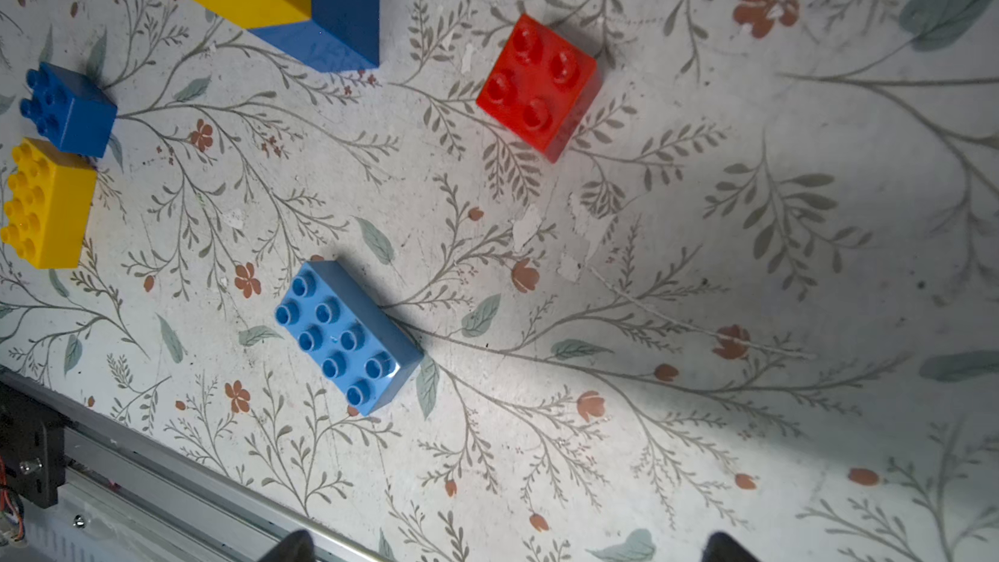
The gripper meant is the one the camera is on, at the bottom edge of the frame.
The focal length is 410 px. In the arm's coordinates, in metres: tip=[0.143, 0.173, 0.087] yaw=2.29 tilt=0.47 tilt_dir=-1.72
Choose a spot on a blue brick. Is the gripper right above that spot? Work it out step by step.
Blue brick: pixel (367, 356)
Going straight down, the gripper lands at: (574, 429)
Offset right in the picture ≈ -0.088 m
Offset up in the picture ≈ 0.028 m
Picture right, in the arm's axes = (cos(yaw), sin(yaw)) = (cos(2.29), sin(2.29)) = (-0.659, 0.752)
Picture up, in the arm's axes = (-sin(yaw), cos(yaw)) = (-0.752, -0.659)
Move = offset right * picture right + offset up * picture up = -0.088 * (-0.659, 0.752) + 0.028 * (-0.752, -0.659) = (0.037, -0.085) m
Goal = tip + move = (0.143, 0.173) + (0.037, -0.085) = (0.180, 0.088) m
Length of the move = sqrt(0.037^2 + (-0.085)^2) = 0.093 m
Lined up (within 0.02 m)? 0.093 >= 0.02, so no
